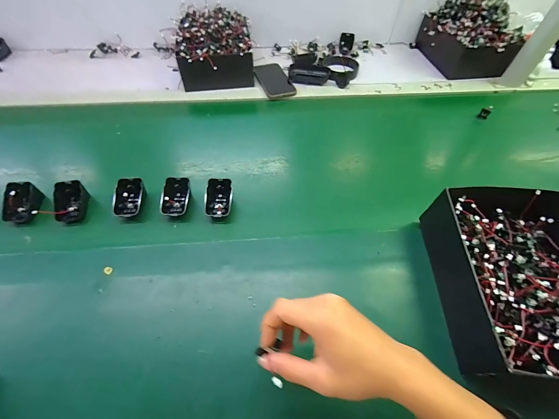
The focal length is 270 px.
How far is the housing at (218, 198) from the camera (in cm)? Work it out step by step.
Edges: (218, 178), (218, 218)
Physical size across the line of sight ≈ 6.9 cm
Size in pixels = 218 - 178 = 40 px
Distance = focal length · physical size / size in pixels = 270 · 6.9 / 40 = 46.6 cm
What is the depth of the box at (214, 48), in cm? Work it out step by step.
Edges: (217, 4), (217, 90)
Physical size across the line of sight ≈ 22.0 cm
Size in pixels = 90 - 4 = 86 px
Distance = focal length · physical size / size in pixels = 270 · 22.0 / 86 = 69.1 cm
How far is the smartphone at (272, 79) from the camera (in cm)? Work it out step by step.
Edges: (253, 66), (295, 94)
Physical size across the line of sight ≈ 13.0 cm
Size in pixels = √((295 - 253)² + (94 - 66)²) = 50 px
Distance = focal length · physical size / size in pixels = 270 · 13.0 / 50 = 70.2 cm
